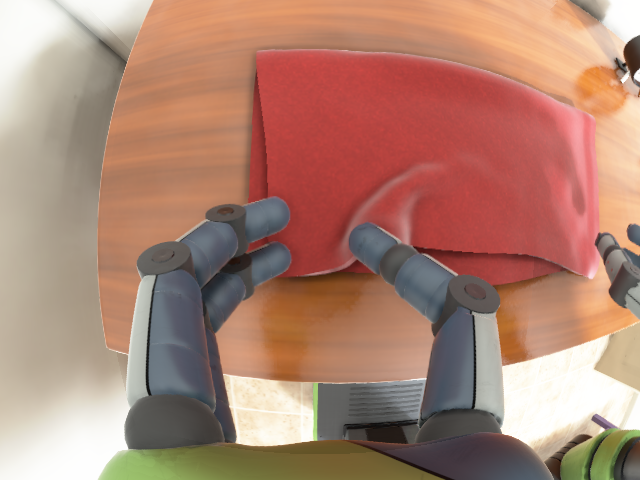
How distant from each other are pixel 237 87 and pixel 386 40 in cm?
12.5

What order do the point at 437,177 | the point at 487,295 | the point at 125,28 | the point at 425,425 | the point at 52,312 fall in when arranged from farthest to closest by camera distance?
the point at 125,28, the point at 52,312, the point at 437,177, the point at 487,295, the point at 425,425

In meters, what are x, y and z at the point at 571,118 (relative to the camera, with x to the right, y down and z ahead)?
(0.232, -0.112, 0.157)

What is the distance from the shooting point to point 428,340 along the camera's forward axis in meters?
0.175

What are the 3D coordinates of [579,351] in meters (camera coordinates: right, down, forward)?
(1.548, 0.665, 1.000)

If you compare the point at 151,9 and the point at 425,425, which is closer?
the point at 425,425

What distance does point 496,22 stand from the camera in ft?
0.564

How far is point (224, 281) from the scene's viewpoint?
3.93 inches

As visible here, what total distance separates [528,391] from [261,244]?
1651 millimetres

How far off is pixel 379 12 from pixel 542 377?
1.721 metres

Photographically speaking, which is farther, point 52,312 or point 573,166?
point 52,312

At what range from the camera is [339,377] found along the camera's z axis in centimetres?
17.7

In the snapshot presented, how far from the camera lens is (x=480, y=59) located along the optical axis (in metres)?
0.173

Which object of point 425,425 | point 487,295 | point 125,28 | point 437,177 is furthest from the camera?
point 125,28

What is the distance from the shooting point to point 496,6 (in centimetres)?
17.2

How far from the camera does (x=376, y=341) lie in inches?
6.94

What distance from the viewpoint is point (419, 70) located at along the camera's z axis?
6.21 inches

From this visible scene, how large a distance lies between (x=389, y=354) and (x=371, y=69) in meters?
0.199

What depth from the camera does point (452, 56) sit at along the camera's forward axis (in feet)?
0.570

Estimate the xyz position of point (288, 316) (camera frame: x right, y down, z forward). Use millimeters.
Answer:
(-21, 51, 177)

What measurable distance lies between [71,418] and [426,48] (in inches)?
28.13

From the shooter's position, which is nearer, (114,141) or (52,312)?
(114,141)

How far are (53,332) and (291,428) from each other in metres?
1.081
